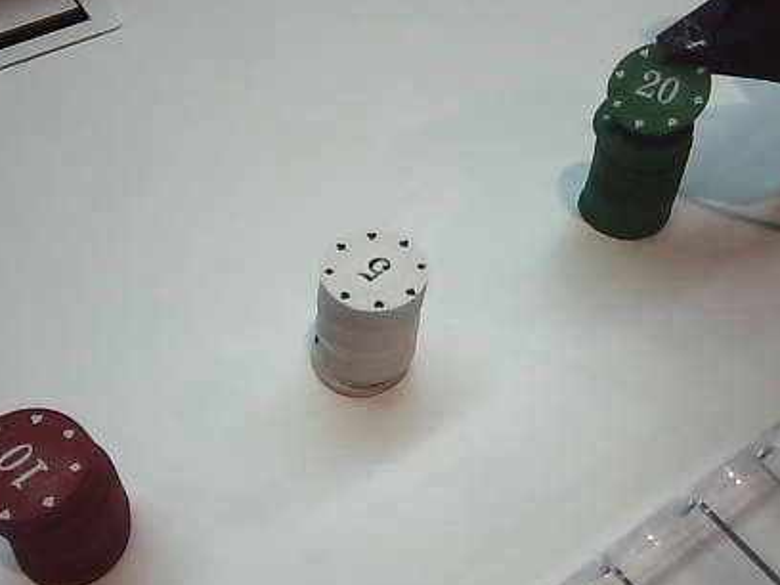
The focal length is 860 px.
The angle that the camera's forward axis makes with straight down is 39°.
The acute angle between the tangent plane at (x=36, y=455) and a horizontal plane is 1°.
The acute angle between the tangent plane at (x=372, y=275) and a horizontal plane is 2°.
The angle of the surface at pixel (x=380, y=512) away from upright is 90°.
